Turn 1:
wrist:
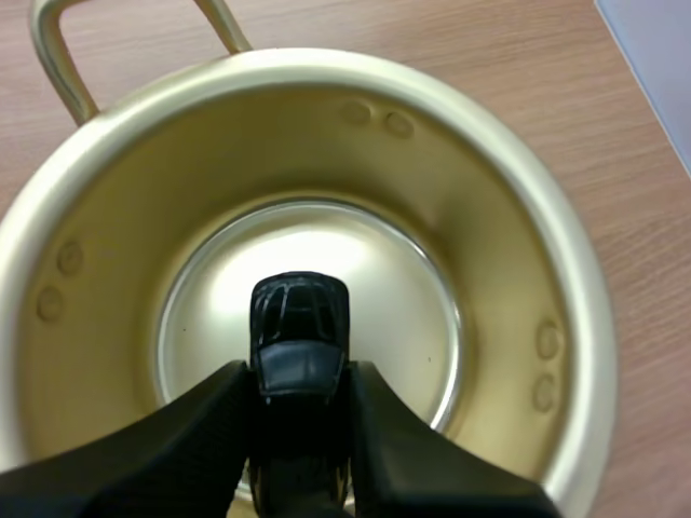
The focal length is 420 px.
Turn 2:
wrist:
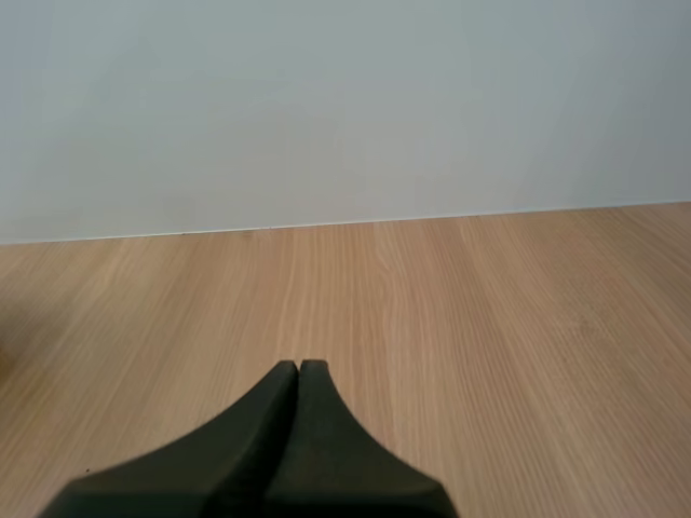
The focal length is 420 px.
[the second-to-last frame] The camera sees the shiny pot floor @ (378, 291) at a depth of 18 centimeters.
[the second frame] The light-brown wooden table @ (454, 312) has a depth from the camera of 32 centimeters.
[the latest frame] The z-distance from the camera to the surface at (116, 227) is 44 centimeters.
